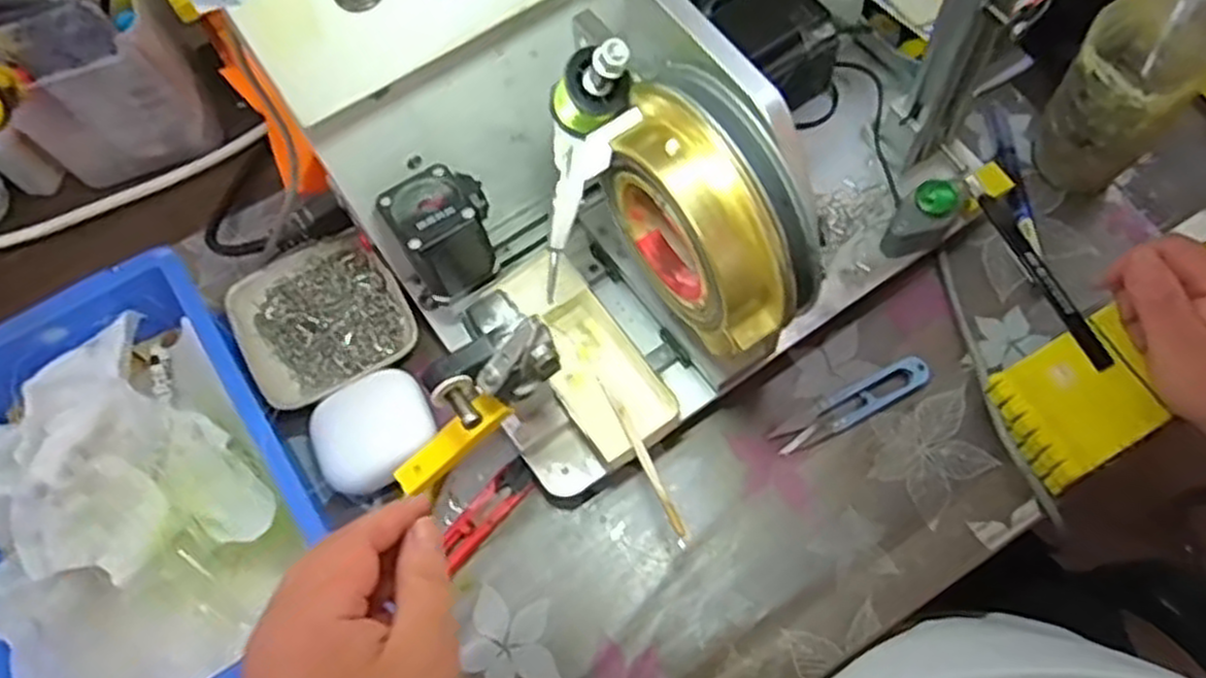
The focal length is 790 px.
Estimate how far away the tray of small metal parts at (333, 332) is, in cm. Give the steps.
Edges: (242, 356), (397, 279)
Actual span ≈ 10.6 cm
Span in pixels = √((397 - 242)² + (356 - 279)²) = 173 px
Depth = focal length × actual span / span in pixels = 790 × 10.6 / 173 = 48.4 cm
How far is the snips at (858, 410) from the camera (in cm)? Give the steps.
Edges: (778, 451), (929, 368)
Actual span ≈ 10.3 cm
Span in pixels = √((929 - 778)² + (451 - 368)²) = 172 px
Depth = focal length × actual span / span in pixels = 790 × 10.3 / 172 = 47.3 cm
